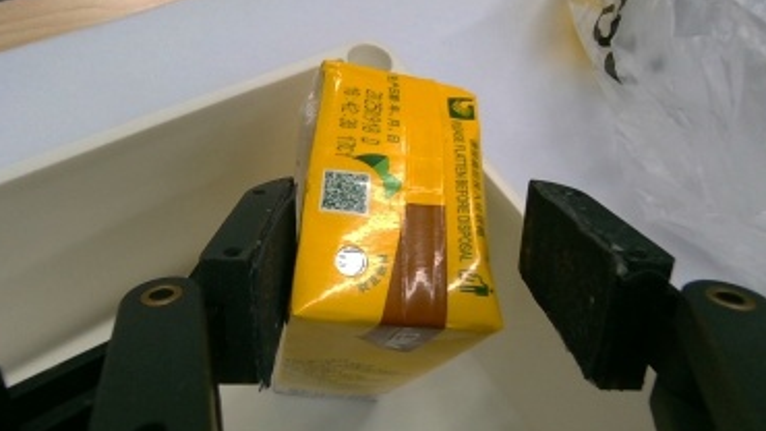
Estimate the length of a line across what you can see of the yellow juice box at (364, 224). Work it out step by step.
Physical span ≈ 3.7 cm
Edge pixels: (297, 215), (488, 242)
Apparent span = sqrt((488 - 297)^2 + (242 - 215)^2) = 193 px
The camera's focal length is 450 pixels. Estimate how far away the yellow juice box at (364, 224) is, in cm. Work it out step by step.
Distance from the camera = focal length * physical span / apparent span = 450 * 3.7 / 193 = 8.6 cm
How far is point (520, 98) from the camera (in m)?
0.270
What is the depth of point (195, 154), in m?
0.141
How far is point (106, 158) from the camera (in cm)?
12.1
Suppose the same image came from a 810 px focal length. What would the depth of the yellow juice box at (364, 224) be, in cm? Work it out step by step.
Distance from the camera = focal length * physical span / apparent span = 810 * 3.7 / 193 = 15.5 cm
